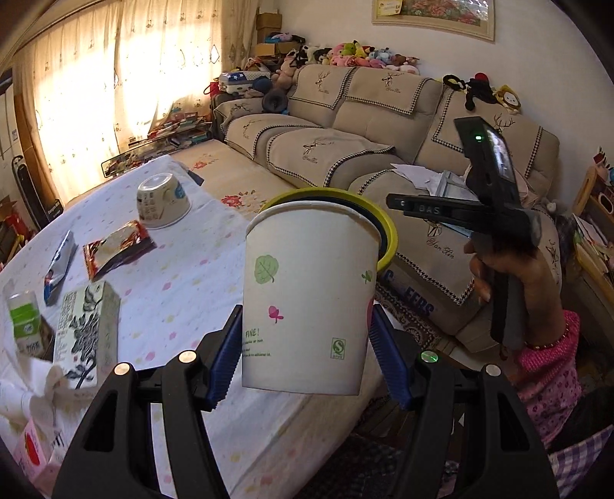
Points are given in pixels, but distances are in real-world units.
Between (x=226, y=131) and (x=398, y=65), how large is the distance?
1533 mm

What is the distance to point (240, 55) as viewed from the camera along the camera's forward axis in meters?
1.970

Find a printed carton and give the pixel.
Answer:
[86, 326]

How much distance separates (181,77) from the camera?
70.04 inches

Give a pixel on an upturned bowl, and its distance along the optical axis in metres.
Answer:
(163,200), 0.286 metres

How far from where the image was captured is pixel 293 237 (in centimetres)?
9.6

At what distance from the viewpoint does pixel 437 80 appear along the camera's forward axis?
1069 mm

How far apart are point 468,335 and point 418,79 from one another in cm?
146.2

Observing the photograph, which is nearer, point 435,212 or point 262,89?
point 435,212

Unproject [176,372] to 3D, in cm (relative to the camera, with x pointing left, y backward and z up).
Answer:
(4.1, -6.1, -3.8)

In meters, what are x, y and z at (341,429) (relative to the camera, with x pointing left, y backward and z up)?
(-0.028, -0.144, -0.137)

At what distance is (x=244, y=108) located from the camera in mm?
1770

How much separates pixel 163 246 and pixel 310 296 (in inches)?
10.44

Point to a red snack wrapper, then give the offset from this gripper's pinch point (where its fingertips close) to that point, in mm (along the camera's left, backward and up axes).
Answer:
(116, 250), offset (258, -117, 39)

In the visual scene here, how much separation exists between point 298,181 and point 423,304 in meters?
0.915

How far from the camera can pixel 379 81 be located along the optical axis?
48.18 inches

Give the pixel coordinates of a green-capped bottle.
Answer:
(27,318)

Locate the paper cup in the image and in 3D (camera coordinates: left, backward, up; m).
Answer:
(307, 299), at (-0.001, -0.088, -0.018)

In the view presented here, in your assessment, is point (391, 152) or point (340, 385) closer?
point (340, 385)

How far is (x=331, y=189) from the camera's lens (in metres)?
0.470

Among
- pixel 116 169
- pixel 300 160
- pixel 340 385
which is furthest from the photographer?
pixel 116 169

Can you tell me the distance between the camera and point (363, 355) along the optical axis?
9.3cm
